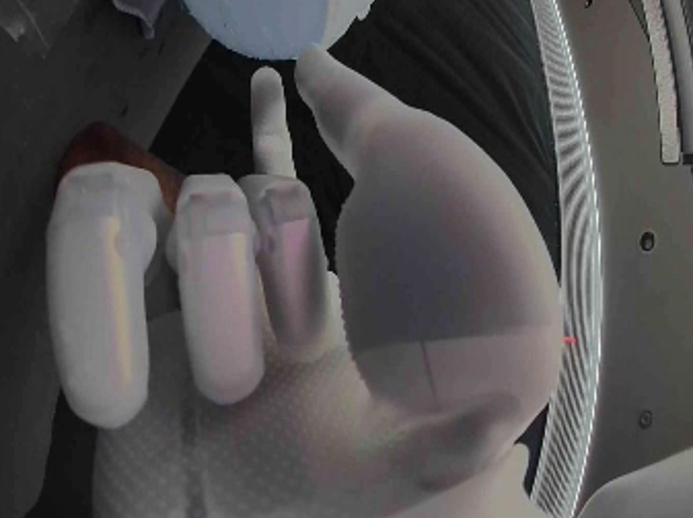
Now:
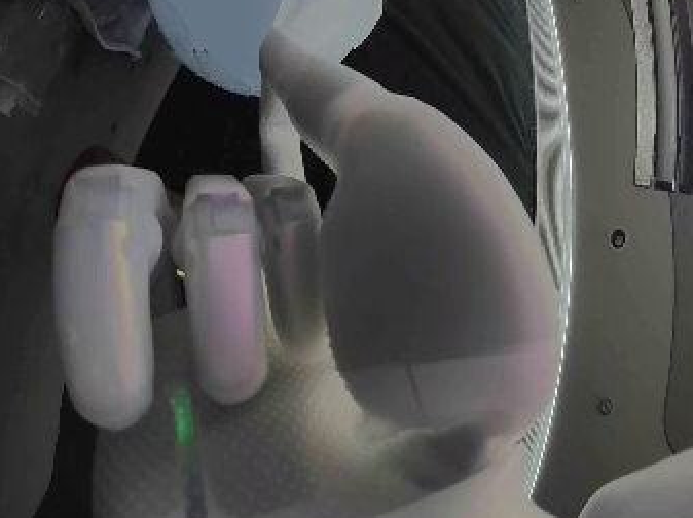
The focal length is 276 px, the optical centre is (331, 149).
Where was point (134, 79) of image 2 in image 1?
[147, 64]
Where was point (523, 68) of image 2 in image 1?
[538, 85]
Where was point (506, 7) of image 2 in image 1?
[517, 26]
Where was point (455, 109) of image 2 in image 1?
[472, 129]
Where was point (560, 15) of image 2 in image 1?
[569, 27]
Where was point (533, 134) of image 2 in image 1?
[552, 149]
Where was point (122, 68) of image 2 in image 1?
[133, 49]
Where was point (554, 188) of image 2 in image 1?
[578, 207]
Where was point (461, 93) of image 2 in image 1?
[478, 112]
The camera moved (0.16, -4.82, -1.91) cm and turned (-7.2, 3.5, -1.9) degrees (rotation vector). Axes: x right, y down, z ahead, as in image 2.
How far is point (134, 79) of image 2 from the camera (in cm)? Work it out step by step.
Same point in image 1: (147, 64)
Lens distortion: too large to triangulate
Depth by eye ≈ 24.1 cm
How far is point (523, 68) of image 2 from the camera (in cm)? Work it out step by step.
Same point in image 1: (538, 85)
Lens distortion: too large to triangulate
Depth by eye ≈ 145.9 cm
